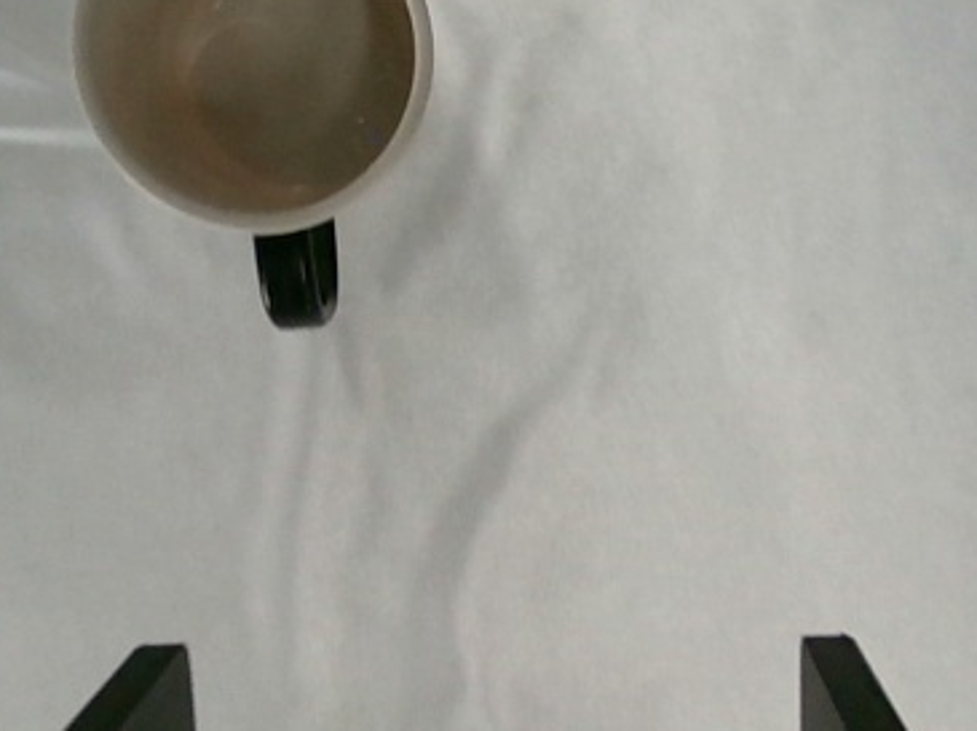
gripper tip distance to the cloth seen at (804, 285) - 24.0 cm.
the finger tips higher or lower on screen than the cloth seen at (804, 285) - Lower.
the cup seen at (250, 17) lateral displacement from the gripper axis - Left 9.1 cm.
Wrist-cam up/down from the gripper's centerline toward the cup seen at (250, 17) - Up.
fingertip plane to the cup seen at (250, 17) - 18.8 cm.
